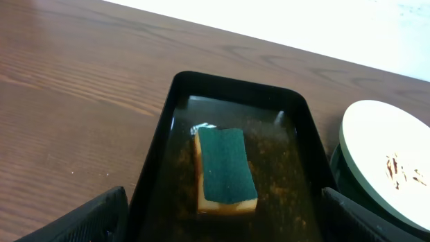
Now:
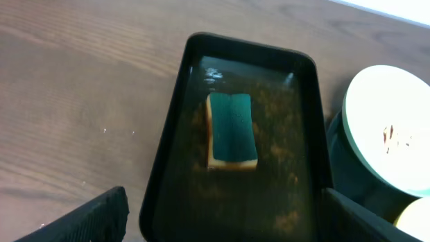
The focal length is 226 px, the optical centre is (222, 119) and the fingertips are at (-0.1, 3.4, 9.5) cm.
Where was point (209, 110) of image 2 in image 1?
[197, 145]
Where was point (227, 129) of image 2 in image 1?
[219, 165]
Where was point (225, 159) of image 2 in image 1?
[218, 200]
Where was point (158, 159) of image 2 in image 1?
[136, 200]
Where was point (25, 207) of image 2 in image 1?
out of view
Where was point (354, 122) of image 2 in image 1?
[355, 151]
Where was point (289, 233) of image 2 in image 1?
out of view
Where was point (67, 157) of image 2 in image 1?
[17, 206]
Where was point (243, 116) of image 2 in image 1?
[236, 149]
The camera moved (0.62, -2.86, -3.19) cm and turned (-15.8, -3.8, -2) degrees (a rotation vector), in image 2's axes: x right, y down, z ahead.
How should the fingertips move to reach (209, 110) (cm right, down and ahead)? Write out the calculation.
Match in image 1: (197, 145)
Lens distortion: small
Corrected for the turn = (197, 145) rotated by (15.8, 3.8, 2) degrees = (212, 82)
Disparity in y = 82 - 110 = -28 px
Pixels from centre = 82 - 119 = -37 px
Depth = (focal length * move down - pixels from centre * move ahead) / disparity = (226 * (-2.86) - (-37) * (-3.19)) / (-28) = (-646.36 - 118.03) / (-28) = -764.39 / (-28) = 27.3 cm
Right of the camera = (x - centre x) * depth / focal length = (209 - 222) * 27.3 / 226 = -1.6 cm
Down from the camera = (y - centre y) * depth / focal length = (110 - 119) * 27.3 / 226 = -1.1 cm
From the fingertips = (right, down, depth) - fingertips = (-1.6, -1.1, 27.3) - (-0.1, 3.4, 9.5) = (-1.5, -4.5, 17.8) cm
Is that point where the fingertips would close? no
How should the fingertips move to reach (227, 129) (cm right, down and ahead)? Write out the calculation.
Match in image 1: (219, 165)
Lens distortion: small
Corrected for the turn = (219, 165) rotated by (15.8, 3.8, 2) degrees = (234, 102)
Disparity in y = 102 - 129 = -27 px
Pixels from centre = 102 - 119 = -17 px
Depth = (focal length * move down - pixels from centre * move ahead) / disparity = (226 * (-2.86) - (-17) * (-3.19)) / (-27) = (-646.36 - 54.23) / (-27) = -700.59 / (-27) = 25.9 cm
Right of the camera = (x - centre x) * depth / focal length = (227 - 222) * 25.9 / 226 = 0.6 cm
Down from the camera = (y - centre y) * depth / focal length = (129 - 119) * 25.9 / 226 = 1.1 cm
From the fingertips = (right, down, depth) - fingertips = (0.6, 1.1, 25.9) - (-0.1, 3.4, 9.5) = (0.7, -2.3, 16.4) cm
Is that point where the fingertips would close? no
